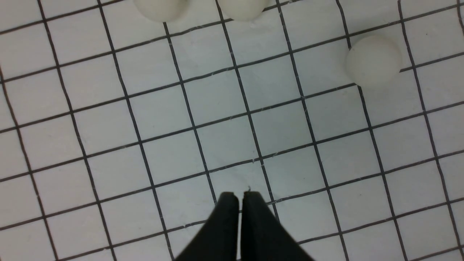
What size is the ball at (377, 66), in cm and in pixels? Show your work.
Actual size ~ 3.8 cm
Opposite edges: (358, 41), (388, 81)
Apparent size = sqrt((388 - 358)**2 + (81 - 41)**2) = 50 px
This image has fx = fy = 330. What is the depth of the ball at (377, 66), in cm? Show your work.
Distance from the camera = focal length * actual size / apparent size = 330 * 3.8 / 50 = 25.1 cm
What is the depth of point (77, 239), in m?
0.279
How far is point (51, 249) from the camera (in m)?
0.279
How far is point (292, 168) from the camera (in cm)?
27.7
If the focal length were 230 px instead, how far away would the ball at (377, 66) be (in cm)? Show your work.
Distance from the camera = focal length * actual size / apparent size = 230 * 3.8 / 50 = 17.5 cm
